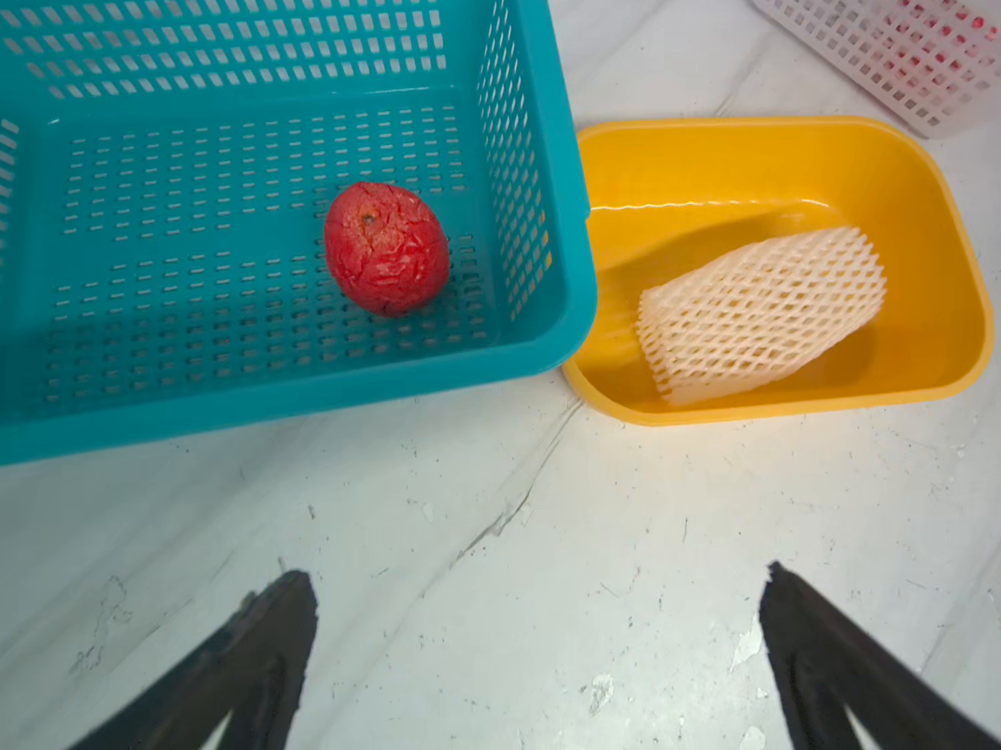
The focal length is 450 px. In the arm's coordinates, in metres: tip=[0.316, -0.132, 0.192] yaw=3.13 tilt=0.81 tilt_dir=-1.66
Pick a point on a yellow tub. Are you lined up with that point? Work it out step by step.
Yellow tub: pixel (697, 189)
Going straight down, the gripper lands at: (522, 543)
Offset right in the image ≈ 0.117 m
Offset up in the image ≈ 0.212 m
Image right, in the arm's axes = (cos(yaw), sin(yaw)) = (cos(3.13), sin(3.13)) = (-1.000, 0.012)
Image up, in the arm's axes = (-sin(yaw), cos(yaw)) = (-0.012, -1.000)
Move = offset right · image right + offset up · image up = 0.117 · (-1.000, 0.012) + 0.212 · (-0.012, -1.000) = (-0.120, -0.211) m
Goal = tip + move = (0.316, -0.132) + (-0.120, -0.211) = (0.196, -0.343) m
Distance to move = √((-0.120)² + (-0.211)²) = 0.243 m
Lined up (within 0.02 m)? 0.243 ≥ 0.02, so no
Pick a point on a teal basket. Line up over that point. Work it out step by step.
Teal basket: pixel (160, 97)
Going straight down, the gripper lands at: (522, 543)
Offset right in the image ≈ -0.245 m
Offset up in the image ≈ 0.259 m
Image right, in the arm's axes = (cos(yaw), sin(yaw)) = (cos(3.13), sin(3.13)) = (-1.000, 0.012)
Image up, in the arm's axes = (-sin(yaw), cos(yaw)) = (-0.012, -1.000)
Move = offset right · image right + offset up · image up = -0.245 · (-1.000, 0.012) + 0.259 · (-0.012, -1.000) = (0.242, -0.262) m
Goal = tip + move = (0.316, -0.132) + (0.242, -0.262) = (0.558, -0.394) m
Distance to move = √(0.242² + (-0.262)²) = 0.357 m
Lined up before the move (within 0.02 m)? 0.357 ≥ 0.02, so no
